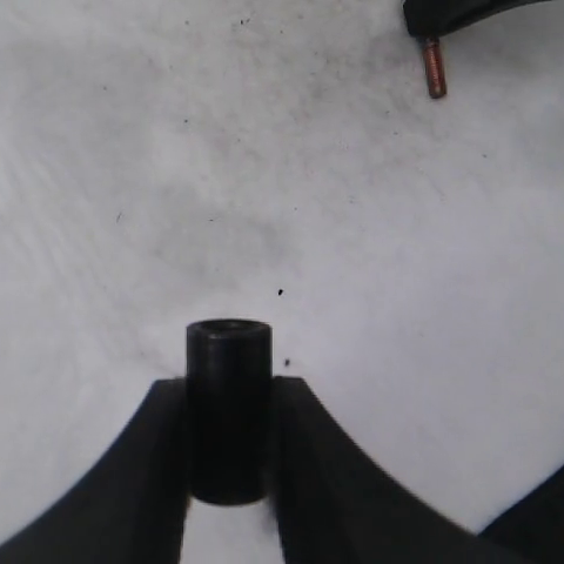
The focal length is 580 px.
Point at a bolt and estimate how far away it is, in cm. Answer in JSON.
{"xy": [431, 47], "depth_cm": 34.1}
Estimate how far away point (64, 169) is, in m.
0.295
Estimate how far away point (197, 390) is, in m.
0.109
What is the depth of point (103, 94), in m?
0.305
